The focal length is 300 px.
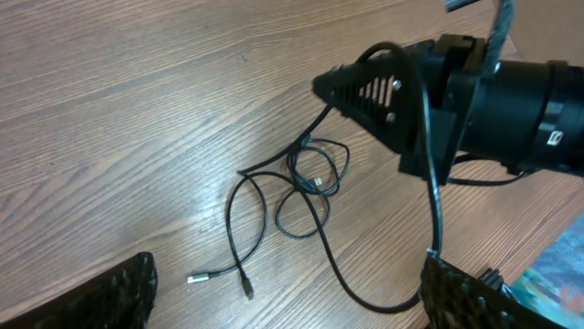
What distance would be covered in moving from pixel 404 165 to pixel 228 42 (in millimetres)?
410

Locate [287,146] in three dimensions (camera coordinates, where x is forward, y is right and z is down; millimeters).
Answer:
(491, -8, -30)

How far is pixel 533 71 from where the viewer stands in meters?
0.15

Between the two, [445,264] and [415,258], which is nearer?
[445,264]

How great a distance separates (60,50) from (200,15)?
0.20 metres

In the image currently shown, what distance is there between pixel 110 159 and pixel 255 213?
21.4 cm

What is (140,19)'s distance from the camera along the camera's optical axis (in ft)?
1.46

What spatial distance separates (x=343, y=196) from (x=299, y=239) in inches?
4.19

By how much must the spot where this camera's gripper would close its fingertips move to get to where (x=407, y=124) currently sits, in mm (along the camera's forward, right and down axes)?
(86, 71, -58)

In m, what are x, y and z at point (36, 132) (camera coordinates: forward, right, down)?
(0.379, -0.331, -0.042)

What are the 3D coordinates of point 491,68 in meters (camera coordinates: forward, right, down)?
(0.156, 0.106, -0.051)

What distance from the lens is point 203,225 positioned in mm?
428

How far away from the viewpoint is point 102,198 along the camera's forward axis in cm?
39.1

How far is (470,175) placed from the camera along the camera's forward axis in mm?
617

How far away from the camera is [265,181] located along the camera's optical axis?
469 millimetres

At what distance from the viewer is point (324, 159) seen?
510 mm

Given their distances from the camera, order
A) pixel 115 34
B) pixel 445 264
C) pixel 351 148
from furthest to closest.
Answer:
pixel 351 148 → pixel 115 34 → pixel 445 264

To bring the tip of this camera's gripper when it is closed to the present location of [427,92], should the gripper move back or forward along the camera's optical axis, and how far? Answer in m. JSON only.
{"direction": "forward", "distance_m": 0.073}

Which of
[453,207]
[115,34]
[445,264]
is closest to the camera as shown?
[445,264]

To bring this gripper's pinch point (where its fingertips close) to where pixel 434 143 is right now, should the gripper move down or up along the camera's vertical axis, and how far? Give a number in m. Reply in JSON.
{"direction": "up", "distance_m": 0.045}

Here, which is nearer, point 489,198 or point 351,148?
point 351,148

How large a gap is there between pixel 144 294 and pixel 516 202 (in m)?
0.78

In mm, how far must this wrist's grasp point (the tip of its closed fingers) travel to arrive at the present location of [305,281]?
398

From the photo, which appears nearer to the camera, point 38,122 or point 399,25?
point 38,122

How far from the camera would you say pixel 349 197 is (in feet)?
1.69

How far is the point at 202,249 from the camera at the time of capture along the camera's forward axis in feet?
1.39

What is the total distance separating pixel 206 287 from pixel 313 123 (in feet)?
0.99
